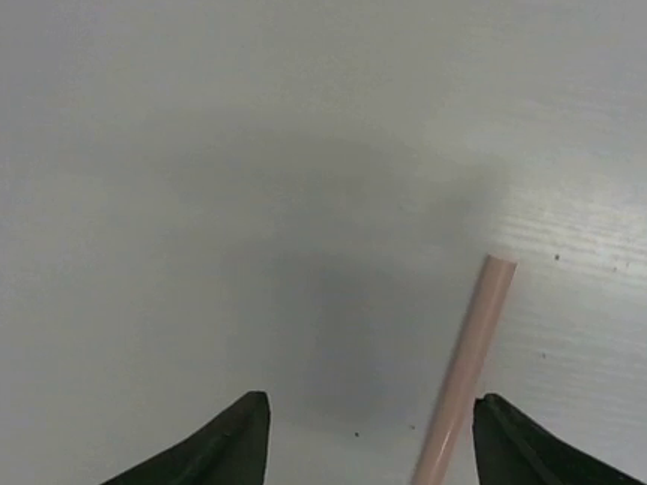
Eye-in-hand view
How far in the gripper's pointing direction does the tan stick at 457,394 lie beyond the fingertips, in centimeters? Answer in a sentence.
The forward distance from the fingertips along the gripper's axis to the tan stick at 457,394 is 8.2 cm.
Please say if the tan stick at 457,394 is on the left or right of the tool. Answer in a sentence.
To line up with the tan stick at 457,394, the gripper must shift right.
